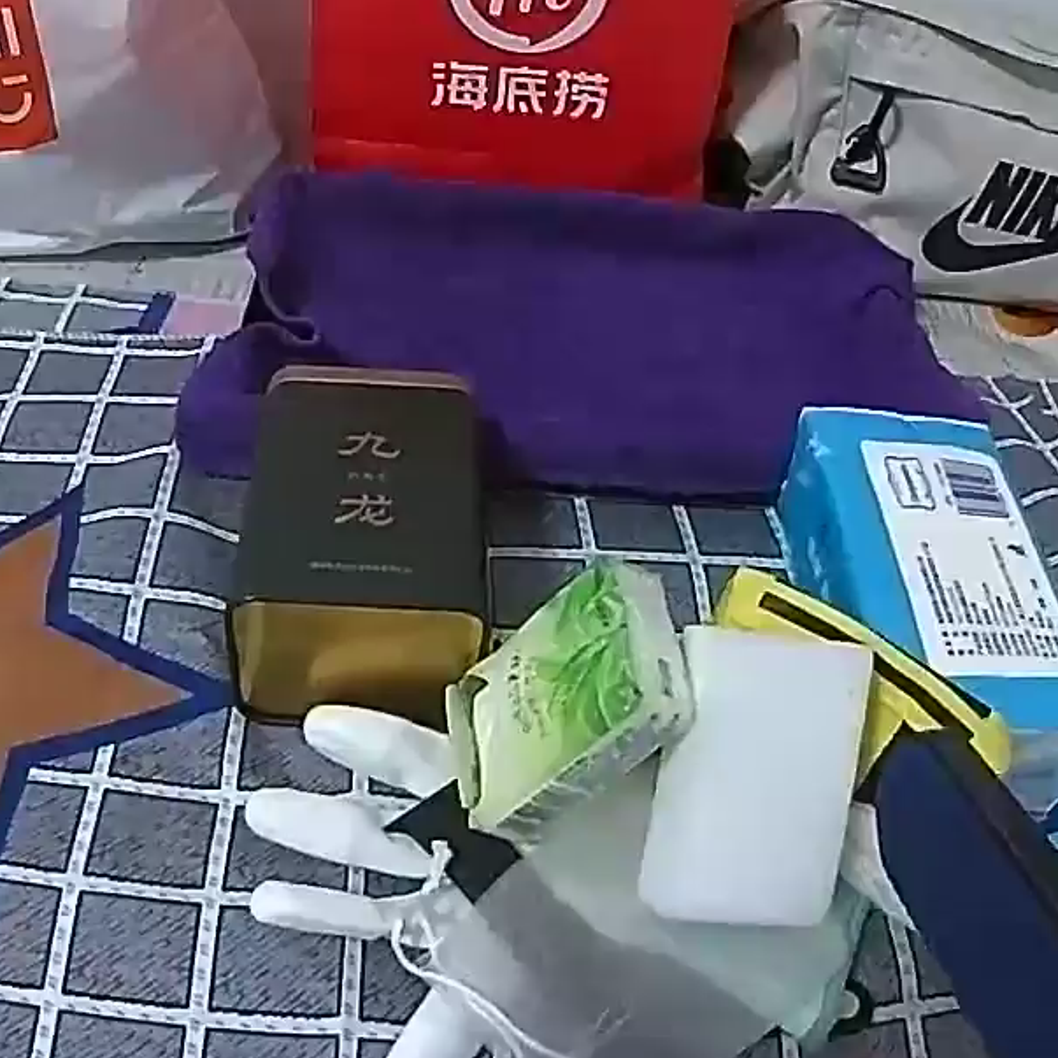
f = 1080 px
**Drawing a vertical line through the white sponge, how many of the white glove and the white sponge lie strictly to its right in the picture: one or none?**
none

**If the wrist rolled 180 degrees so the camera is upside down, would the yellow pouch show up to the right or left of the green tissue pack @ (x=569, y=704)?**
left

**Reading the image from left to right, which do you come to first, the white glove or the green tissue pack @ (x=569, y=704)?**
the white glove

